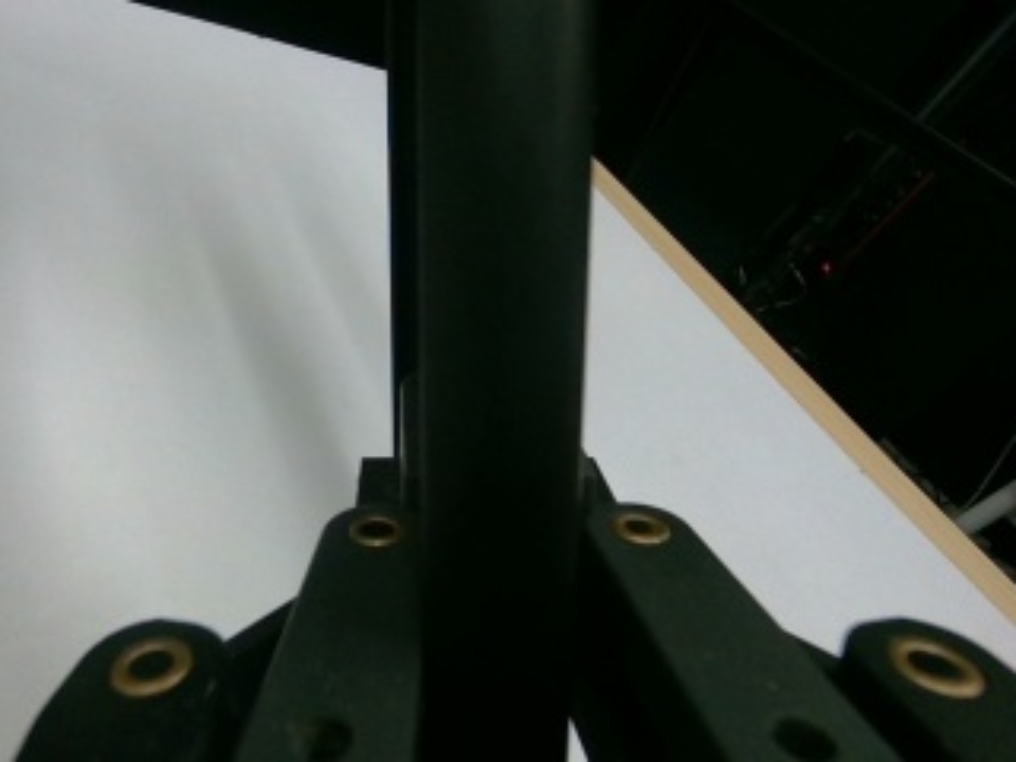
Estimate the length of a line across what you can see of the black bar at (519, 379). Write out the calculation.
Actual size ≈ 1.3 cm
Endpoints: (420, 379), (582, 379)
Size in the image = 582 − 420 = 162 px
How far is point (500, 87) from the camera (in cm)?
4.8
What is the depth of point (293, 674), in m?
0.054
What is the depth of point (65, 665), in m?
0.158
